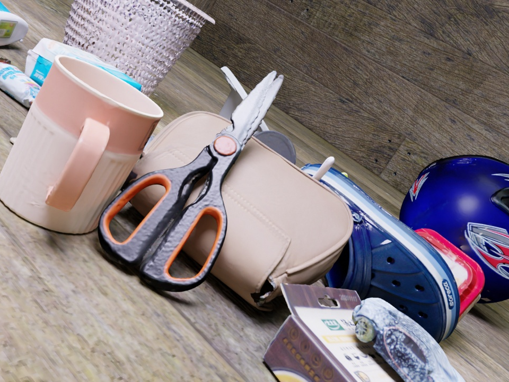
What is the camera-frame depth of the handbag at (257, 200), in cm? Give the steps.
Edges: (154, 137), (327, 272)
Actual size parallel to the image plane ≈ 20.8 cm
Size in pixels = √((327 - 154)² + (272 - 137)²) = 219 px
Focal length ≈ 490 px
Distance from the camera = focal length × actual size / size in pixels = 490 × 20.8 / 219 = 46.5 cm
